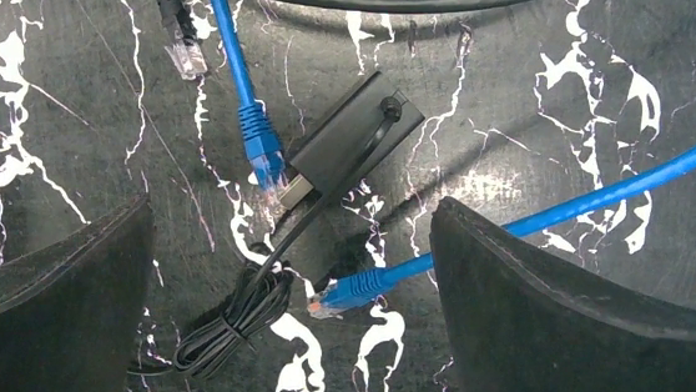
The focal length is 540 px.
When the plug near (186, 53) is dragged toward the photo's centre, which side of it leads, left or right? right
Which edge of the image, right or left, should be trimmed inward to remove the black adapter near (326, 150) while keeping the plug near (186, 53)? right
